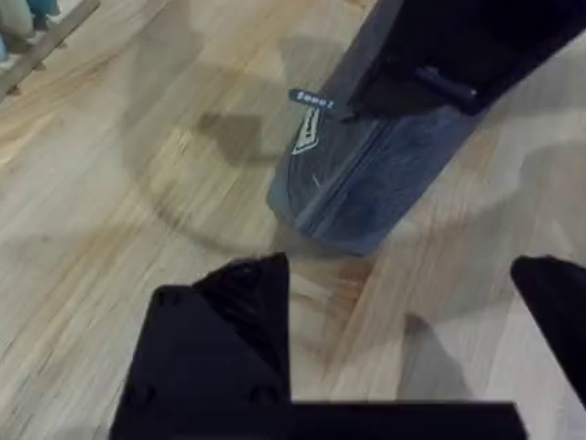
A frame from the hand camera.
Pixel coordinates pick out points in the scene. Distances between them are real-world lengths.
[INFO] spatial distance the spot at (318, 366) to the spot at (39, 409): 147 mm.
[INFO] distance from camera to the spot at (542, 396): 297 mm.
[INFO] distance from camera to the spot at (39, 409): 245 mm.
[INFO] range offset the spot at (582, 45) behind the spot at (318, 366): 171 mm.
